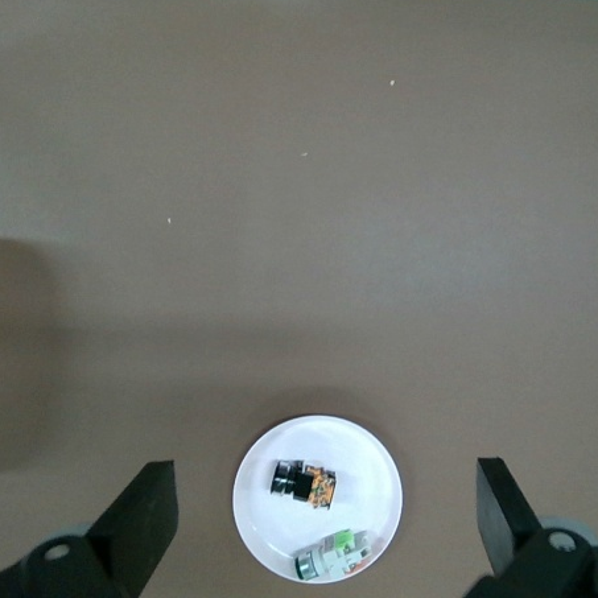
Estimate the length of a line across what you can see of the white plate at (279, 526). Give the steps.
True size ≈ 18.4 cm
Opposite edges: (234, 499), (401, 499)
Size in the image = 401 - 234 = 167 px
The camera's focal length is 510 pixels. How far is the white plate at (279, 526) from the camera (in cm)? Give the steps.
Depth = focal length · true size / size in the image = 510 · 18.4 / 167 = 56.2 cm
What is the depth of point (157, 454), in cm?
56.6
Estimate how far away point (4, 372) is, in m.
0.561
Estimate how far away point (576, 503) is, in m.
0.580
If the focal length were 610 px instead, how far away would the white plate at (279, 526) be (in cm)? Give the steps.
Depth = focal length · true size / size in the image = 610 · 18.4 / 167 = 67.2 cm
